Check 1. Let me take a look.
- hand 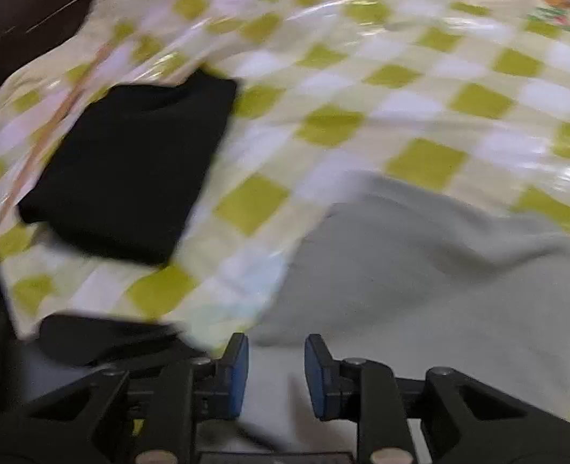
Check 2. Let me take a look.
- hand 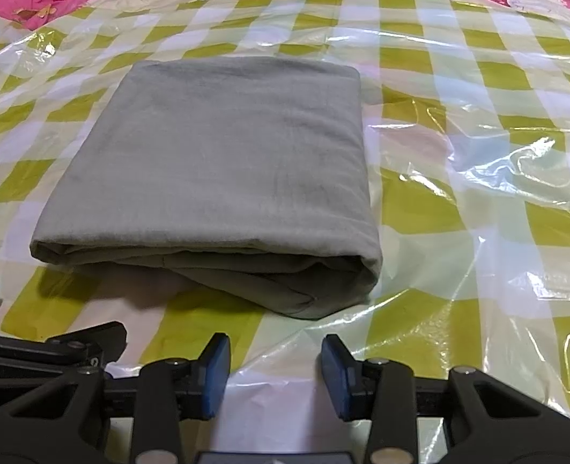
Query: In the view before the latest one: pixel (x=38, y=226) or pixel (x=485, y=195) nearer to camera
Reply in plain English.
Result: pixel (x=485, y=195)
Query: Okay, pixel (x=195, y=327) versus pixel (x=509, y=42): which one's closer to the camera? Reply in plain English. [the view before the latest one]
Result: Pixel (x=195, y=327).
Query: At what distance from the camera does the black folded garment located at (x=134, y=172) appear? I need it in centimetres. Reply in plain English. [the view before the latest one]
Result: Close to 38 cm.
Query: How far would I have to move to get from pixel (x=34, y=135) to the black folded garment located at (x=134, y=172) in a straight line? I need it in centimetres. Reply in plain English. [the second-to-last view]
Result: Somewhere around 33 cm.
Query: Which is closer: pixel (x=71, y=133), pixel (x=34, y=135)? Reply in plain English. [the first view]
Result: That would be pixel (x=71, y=133).
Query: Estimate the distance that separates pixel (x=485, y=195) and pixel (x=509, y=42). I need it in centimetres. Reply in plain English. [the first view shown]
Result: It comes to 28 cm.
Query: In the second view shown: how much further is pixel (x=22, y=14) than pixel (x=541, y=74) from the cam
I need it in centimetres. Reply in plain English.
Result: 31 cm behind.
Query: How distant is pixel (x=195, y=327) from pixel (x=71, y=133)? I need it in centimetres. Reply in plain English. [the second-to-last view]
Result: Approximately 31 cm.
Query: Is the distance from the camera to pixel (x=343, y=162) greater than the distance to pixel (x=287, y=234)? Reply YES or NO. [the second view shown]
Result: YES
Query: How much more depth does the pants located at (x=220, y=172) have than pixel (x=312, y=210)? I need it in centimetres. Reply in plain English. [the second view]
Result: It's 3 cm farther away.
